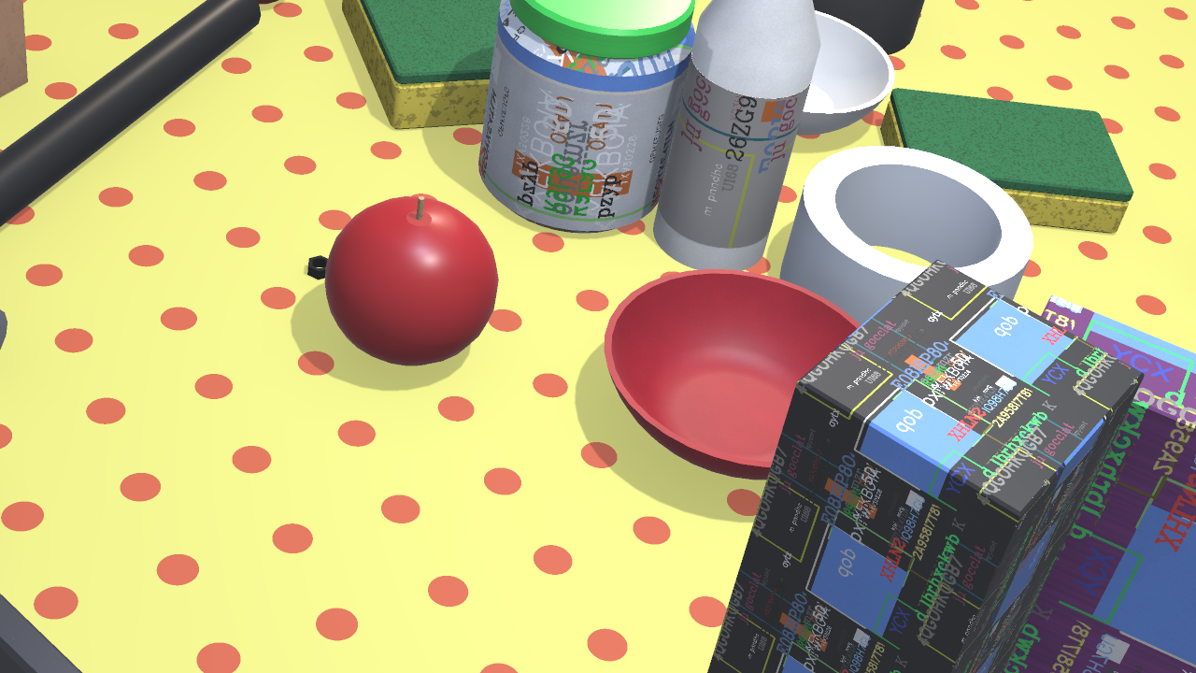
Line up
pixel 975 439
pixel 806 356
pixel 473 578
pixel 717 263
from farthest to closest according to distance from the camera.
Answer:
pixel 717 263
pixel 806 356
pixel 473 578
pixel 975 439

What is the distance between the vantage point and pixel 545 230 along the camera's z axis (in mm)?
823

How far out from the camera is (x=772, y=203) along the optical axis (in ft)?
2.641

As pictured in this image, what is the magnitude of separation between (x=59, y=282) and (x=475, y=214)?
0.621ft

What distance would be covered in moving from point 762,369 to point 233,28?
0.322 meters

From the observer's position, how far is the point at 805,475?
1.614ft

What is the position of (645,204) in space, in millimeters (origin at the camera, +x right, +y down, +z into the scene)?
(22, -61, 826)

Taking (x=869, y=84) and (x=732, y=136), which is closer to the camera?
(x=732, y=136)

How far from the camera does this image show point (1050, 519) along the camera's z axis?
19.59 inches

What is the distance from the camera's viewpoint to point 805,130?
892 mm

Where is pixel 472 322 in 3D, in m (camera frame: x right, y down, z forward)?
(-0.050, -0.006, 0.712)

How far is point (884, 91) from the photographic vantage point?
90.1 centimetres

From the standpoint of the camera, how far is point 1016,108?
918 millimetres

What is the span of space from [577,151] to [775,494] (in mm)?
317

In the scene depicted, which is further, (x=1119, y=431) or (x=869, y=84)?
(x=869, y=84)

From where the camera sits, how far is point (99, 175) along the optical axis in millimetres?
802

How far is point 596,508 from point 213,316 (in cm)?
18.3

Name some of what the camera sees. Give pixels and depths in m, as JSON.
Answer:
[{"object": "sponge", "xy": [1020, 153], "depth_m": 0.886}, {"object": "nut", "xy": [315, 264], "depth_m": 0.776}]
